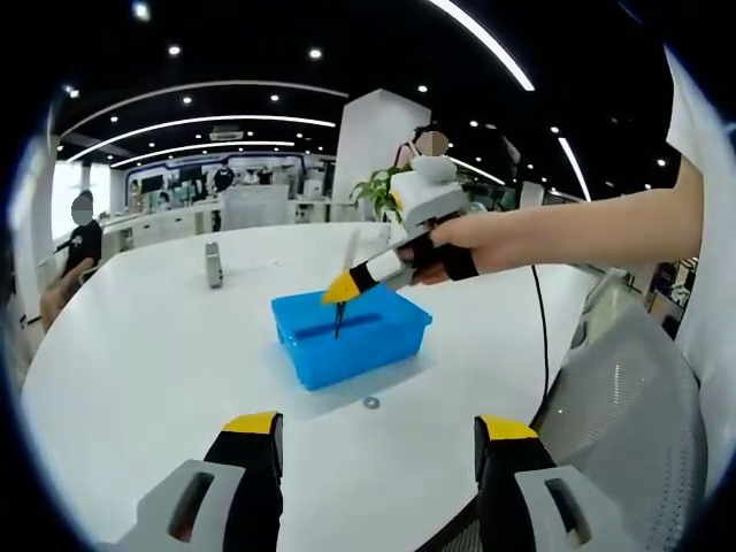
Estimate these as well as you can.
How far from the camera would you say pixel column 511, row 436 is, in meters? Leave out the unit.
0.080

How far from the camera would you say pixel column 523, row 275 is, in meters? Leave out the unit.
0.766

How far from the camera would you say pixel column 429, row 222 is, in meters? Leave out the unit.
0.221

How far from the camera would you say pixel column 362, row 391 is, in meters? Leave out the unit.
0.240

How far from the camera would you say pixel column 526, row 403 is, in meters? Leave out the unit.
0.234

